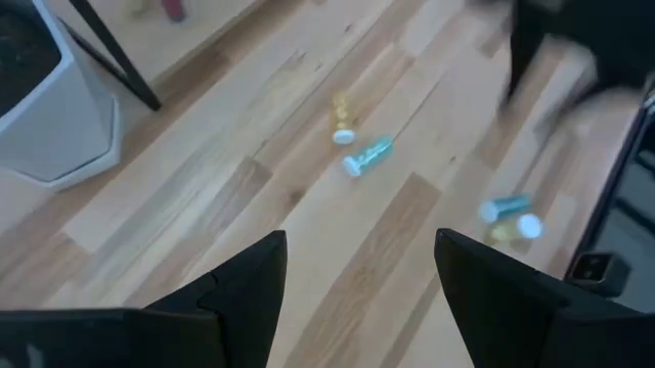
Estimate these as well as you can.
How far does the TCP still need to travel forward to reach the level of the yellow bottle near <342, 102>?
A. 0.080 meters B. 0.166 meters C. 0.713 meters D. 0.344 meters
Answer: D.
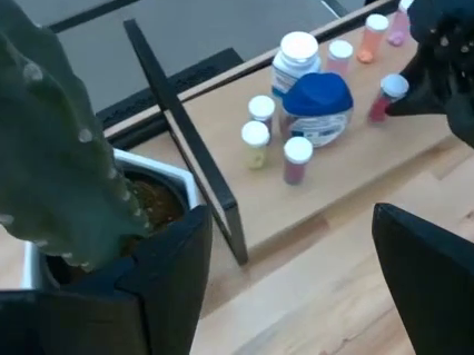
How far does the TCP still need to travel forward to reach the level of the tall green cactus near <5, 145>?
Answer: 0.006 meters
